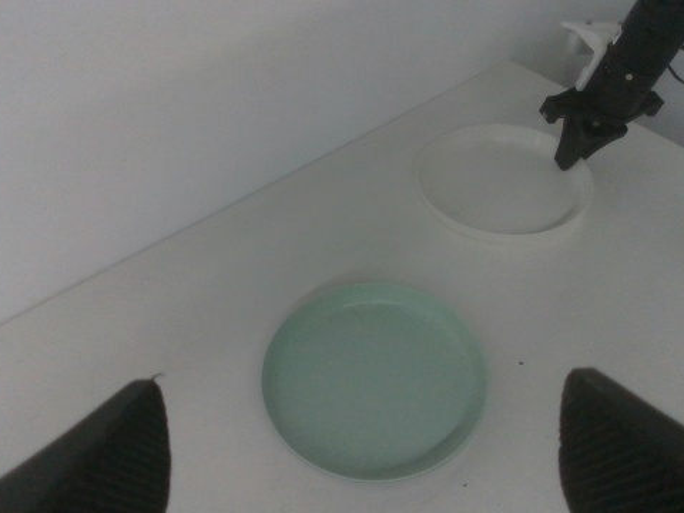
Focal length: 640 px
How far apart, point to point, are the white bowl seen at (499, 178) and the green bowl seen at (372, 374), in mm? 286
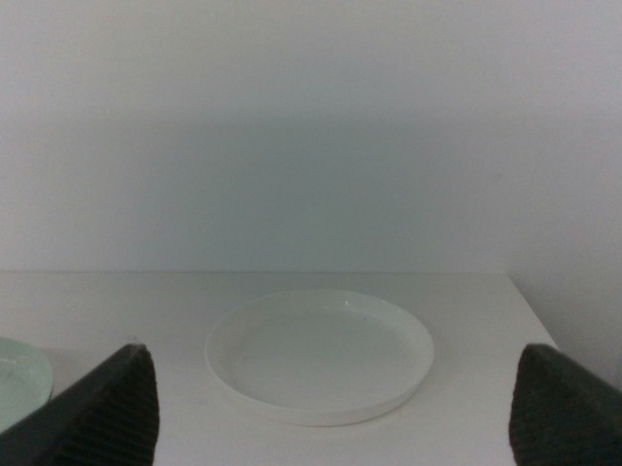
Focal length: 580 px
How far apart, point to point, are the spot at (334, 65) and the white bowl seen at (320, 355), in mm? 284
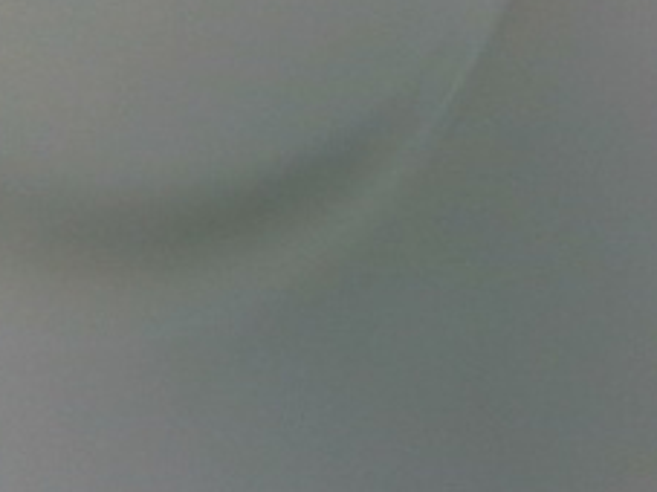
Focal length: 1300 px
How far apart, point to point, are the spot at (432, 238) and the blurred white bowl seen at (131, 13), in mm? 84
